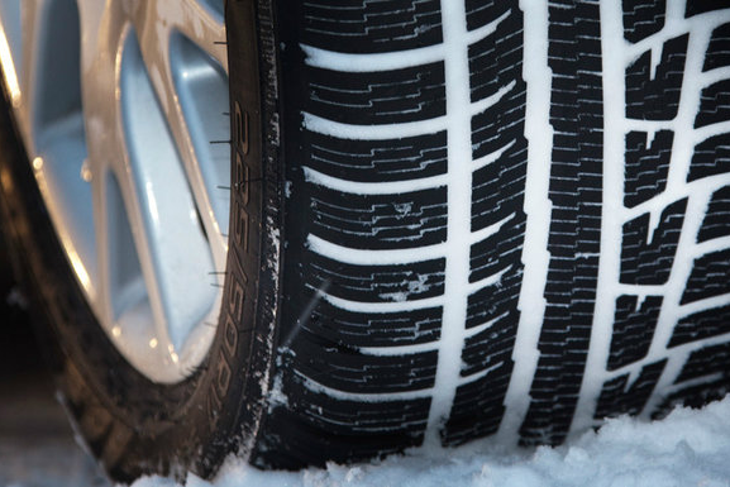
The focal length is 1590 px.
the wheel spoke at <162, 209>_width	29mm
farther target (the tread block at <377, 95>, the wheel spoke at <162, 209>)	the wheel spoke
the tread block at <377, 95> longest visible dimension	46mm
